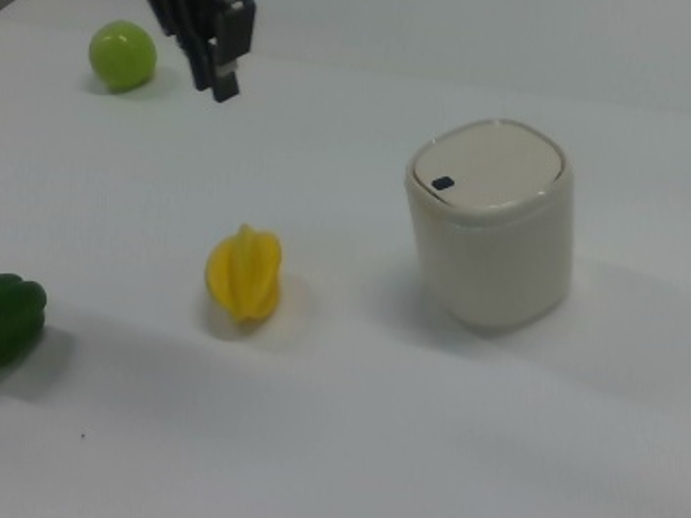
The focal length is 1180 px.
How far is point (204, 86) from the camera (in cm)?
95.0
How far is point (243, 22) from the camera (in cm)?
86.1
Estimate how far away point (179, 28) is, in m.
0.91
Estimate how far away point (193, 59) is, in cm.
93.4
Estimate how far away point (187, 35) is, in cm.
92.3
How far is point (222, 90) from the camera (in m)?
0.92
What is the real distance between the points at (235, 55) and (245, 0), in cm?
5.3
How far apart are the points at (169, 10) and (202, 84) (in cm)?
7.3
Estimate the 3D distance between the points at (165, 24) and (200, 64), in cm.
4.2
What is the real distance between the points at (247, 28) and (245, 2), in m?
0.03
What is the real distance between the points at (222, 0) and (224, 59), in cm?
4.7
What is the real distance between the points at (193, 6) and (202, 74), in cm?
8.4
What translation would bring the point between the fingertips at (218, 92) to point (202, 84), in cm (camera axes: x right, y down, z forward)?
-1.3, -0.6, 0.5
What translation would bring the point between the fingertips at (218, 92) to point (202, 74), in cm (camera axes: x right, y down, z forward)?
-1.3, -1.4, 0.1
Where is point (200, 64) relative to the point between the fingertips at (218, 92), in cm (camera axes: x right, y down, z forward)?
-1.4, -2.2, -0.3
